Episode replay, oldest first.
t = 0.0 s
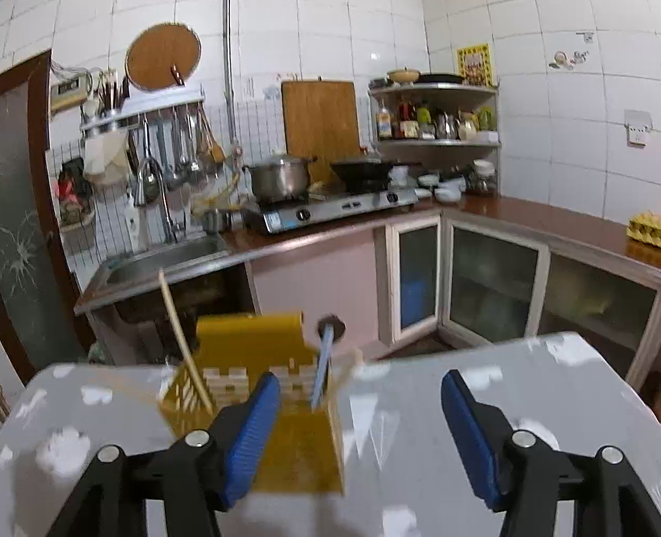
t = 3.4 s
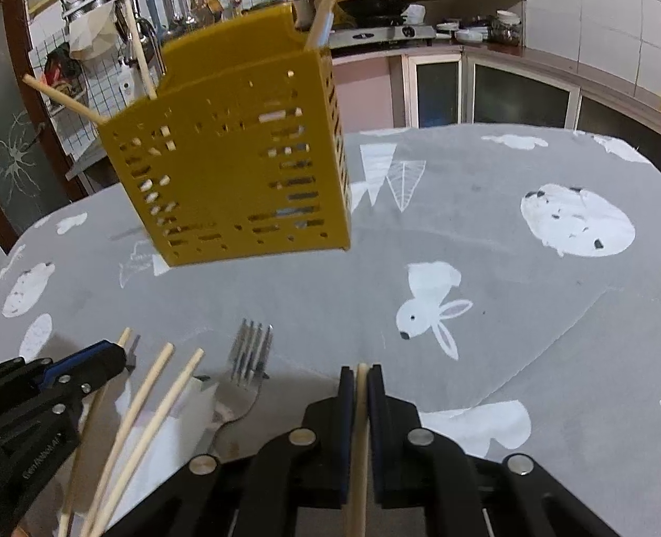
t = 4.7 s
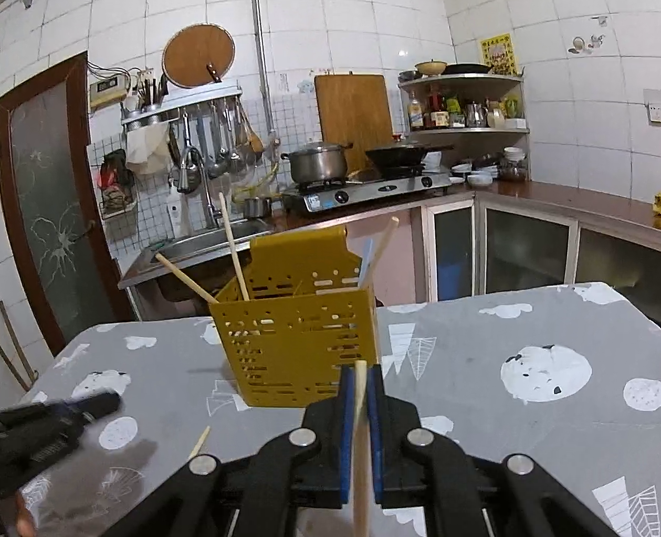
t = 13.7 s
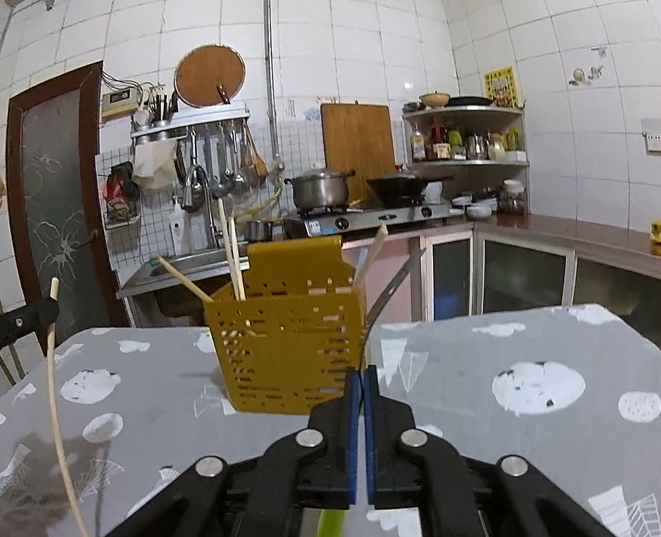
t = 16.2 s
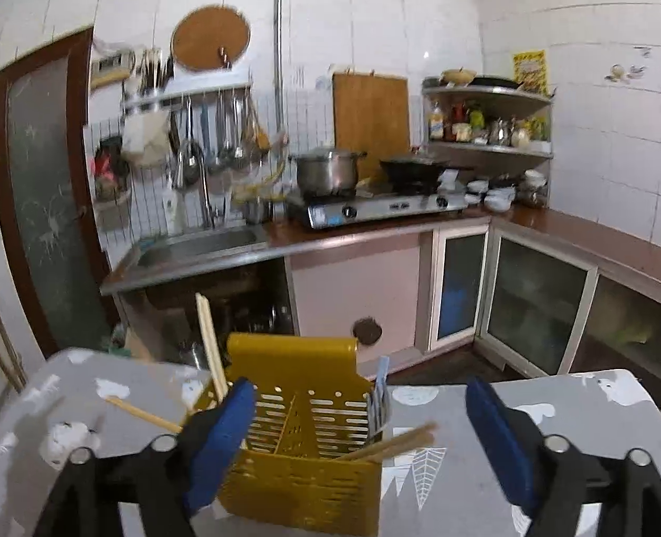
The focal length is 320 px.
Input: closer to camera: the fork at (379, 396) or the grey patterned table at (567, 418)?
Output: the fork
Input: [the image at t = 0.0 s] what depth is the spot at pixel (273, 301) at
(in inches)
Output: ~46.8 inches
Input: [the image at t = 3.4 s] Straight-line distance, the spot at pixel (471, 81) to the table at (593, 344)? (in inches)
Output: ~54.5 inches
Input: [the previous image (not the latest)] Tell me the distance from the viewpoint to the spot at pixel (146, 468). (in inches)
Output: ~9.1 inches
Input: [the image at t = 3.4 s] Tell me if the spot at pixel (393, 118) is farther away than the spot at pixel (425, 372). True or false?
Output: true
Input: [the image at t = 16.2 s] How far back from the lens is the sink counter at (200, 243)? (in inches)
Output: ~45.2 inches
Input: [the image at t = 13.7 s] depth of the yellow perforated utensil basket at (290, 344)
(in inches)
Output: ~11.5 inches
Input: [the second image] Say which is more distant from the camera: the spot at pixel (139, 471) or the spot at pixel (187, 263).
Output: the spot at pixel (187, 263)
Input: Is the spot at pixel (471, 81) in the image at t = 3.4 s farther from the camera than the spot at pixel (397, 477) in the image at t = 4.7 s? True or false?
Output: true
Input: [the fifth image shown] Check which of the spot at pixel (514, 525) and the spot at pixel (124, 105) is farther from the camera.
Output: the spot at pixel (124, 105)
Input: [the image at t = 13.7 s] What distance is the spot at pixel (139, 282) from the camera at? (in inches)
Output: ~39.5 inches
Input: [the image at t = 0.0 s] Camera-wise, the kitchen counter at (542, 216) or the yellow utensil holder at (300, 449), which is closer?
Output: the yellow utensil holder
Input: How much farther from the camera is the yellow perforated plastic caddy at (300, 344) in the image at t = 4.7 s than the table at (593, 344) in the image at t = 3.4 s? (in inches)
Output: 6.4 inches
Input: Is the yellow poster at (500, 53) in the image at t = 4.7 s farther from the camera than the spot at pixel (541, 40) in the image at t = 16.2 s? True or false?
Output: true
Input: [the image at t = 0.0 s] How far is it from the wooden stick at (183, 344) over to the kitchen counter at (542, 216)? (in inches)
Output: ~57.7 inches
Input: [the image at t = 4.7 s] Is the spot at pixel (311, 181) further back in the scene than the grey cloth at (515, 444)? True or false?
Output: true
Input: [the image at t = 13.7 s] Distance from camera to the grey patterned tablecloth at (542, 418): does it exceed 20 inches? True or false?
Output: false
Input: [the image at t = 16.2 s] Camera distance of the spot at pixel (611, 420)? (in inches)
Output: ~10.4 inches
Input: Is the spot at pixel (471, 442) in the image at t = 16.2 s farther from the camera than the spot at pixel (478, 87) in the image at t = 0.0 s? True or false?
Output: false
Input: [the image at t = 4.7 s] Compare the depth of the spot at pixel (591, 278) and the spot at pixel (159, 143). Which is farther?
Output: the spot at pixel (159, 143)
